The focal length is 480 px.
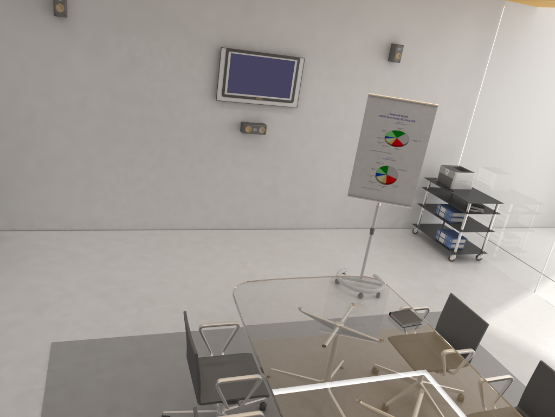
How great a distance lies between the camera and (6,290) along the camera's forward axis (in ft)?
14.3

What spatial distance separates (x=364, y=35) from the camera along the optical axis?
19.3 feet

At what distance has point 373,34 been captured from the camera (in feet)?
19.4

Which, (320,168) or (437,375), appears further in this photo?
(320,168)

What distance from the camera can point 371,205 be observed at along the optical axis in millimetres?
6889

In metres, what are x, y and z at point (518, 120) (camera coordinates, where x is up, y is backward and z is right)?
(1.11, -6.08, 3.05)

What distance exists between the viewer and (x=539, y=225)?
579cm

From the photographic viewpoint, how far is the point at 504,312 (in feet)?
17.4

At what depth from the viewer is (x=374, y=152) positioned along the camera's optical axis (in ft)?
15.7

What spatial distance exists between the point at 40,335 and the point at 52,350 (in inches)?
9.1

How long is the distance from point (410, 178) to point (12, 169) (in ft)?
13.8

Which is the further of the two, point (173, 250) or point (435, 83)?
point (435, 83)

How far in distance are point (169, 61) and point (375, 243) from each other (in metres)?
3.51

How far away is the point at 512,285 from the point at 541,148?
170cm

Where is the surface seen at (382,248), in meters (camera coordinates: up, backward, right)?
(-0.53, -6.44, 1.41)

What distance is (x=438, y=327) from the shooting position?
3.88m

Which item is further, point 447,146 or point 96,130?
point 447,146

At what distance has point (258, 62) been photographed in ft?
18.1

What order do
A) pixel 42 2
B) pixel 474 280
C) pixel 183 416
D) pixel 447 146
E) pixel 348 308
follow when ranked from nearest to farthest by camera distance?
pixel 183 416
pixel 348 308
pixel 42 2
pixel 474 280
pixel 447 146

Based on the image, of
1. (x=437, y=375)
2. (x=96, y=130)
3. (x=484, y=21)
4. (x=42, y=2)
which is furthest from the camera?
(x=484, y=21)

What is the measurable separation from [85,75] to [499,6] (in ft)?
17.2

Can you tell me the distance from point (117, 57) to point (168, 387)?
341 cm

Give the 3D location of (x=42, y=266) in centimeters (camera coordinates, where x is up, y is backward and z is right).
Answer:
(-58, -482, -236)
